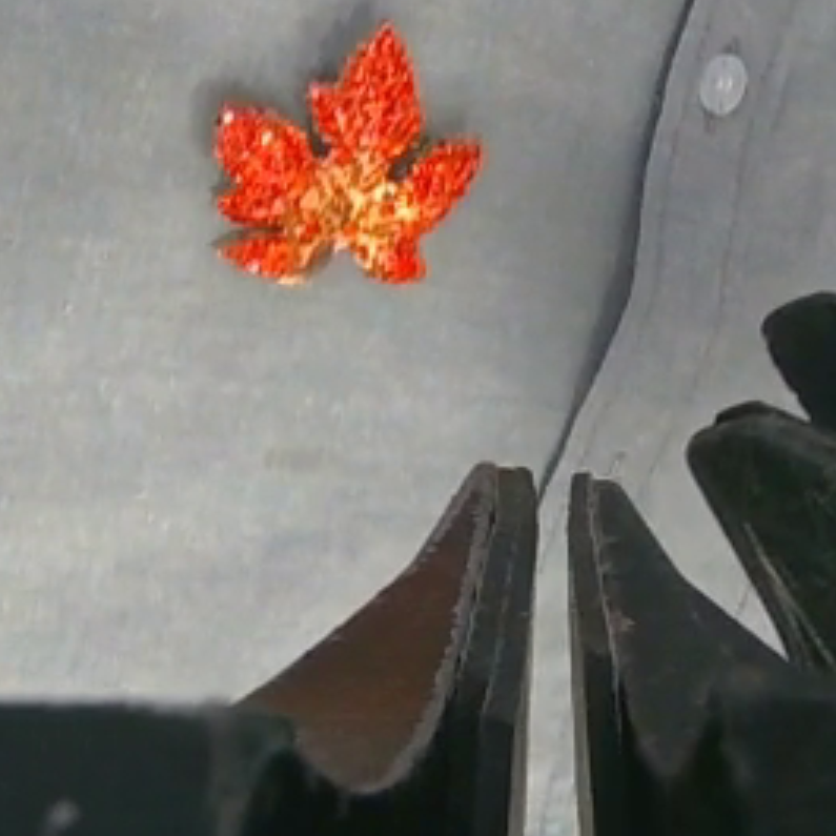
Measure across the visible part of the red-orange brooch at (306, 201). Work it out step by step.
Actual size: about 3.6 cm
Edges: (221, 245), (417, 144)
Size in the image = sqrt((417 - 221)^2 + (245 - 144)^2) = 220 px
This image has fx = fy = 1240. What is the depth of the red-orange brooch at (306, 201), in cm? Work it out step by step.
Depth = focal length * actual size / size in the image = 1240 * 3.6 / 220 = 20.3 cm
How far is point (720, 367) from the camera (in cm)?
25.9
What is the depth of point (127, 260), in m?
0.194
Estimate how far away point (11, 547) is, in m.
0.198
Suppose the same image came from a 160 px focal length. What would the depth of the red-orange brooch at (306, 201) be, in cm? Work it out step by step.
Depth = focal length * actual size / size in the image = 160 * 3.6 / 220 = 2.6 cm
